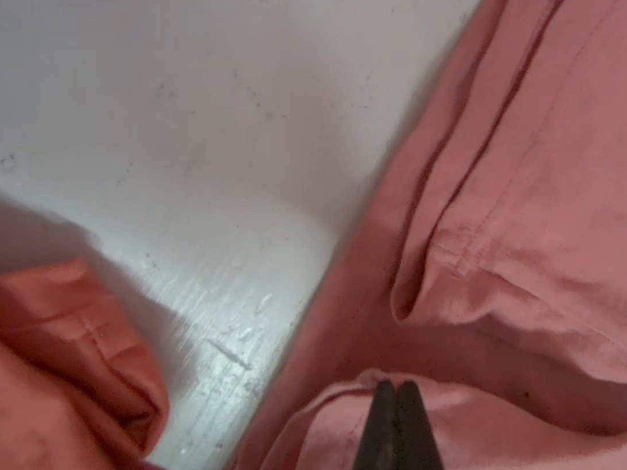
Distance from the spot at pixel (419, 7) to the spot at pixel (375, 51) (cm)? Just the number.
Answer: 2
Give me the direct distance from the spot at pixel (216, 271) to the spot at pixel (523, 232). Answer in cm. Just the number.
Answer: 10
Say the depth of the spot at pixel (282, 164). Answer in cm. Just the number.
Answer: 12
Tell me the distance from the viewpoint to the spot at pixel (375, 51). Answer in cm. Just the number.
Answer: 11
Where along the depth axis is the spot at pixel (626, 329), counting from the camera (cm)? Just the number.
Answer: 14
